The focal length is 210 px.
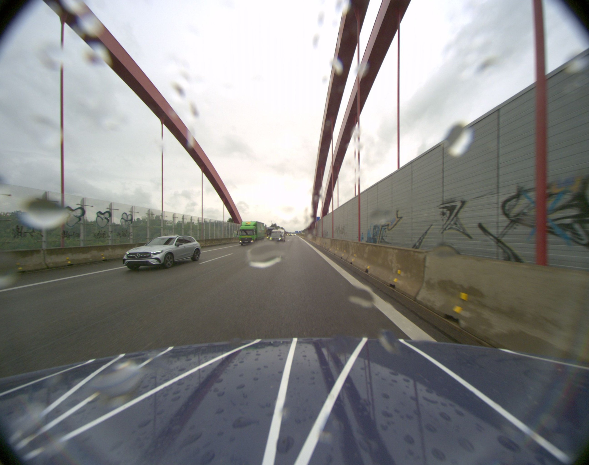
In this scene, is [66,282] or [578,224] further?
[66,282]

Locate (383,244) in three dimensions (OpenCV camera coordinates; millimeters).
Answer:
(5231, 600, 12275)

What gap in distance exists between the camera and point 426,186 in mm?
8218

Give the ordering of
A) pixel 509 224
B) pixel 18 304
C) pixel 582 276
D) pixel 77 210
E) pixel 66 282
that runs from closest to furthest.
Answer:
pixel 582 276 < pixel 509 224 < pixel 18 304 < pixel 66 282 < pixel 77 210

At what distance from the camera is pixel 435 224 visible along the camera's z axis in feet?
25.3

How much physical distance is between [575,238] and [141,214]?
928 inches

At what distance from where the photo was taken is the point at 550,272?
4174 mm

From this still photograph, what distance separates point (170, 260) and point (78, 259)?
21.0 feet

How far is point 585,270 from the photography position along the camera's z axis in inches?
144

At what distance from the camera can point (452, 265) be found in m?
6.87

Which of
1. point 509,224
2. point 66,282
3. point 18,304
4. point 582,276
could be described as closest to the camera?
point 582,276

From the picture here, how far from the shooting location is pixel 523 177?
467cm

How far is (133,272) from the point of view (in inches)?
386

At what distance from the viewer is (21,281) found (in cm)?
846

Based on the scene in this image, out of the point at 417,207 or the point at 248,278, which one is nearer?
the point at 248,278

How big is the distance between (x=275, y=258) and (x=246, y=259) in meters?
2.02

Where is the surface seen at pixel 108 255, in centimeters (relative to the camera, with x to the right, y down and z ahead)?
(-1255, 138, 1390)

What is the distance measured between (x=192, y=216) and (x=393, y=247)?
24990mm

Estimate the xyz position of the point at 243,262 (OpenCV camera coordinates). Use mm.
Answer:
(-3087, 1660, 12248)

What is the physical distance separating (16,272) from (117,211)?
24.5 feet

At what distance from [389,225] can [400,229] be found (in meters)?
1.25

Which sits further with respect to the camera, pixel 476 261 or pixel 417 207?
pixel 417 207

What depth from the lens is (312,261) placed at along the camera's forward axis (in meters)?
12.0
